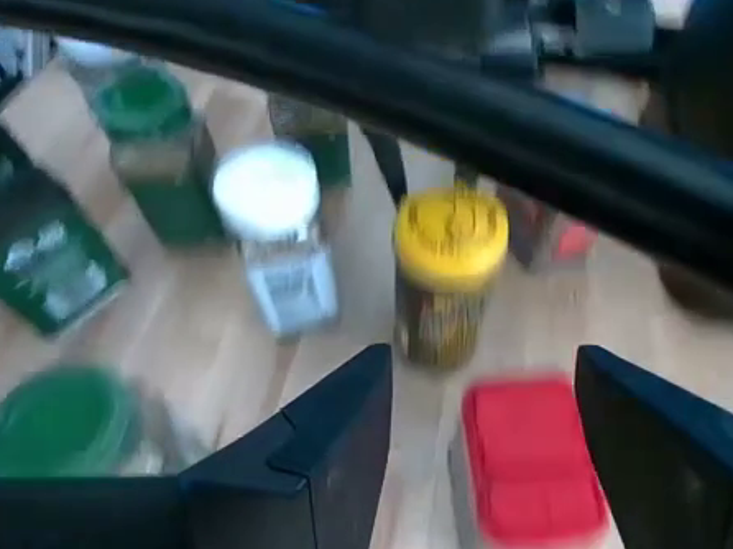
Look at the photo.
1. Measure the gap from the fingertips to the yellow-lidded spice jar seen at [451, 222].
Around 0.115 m
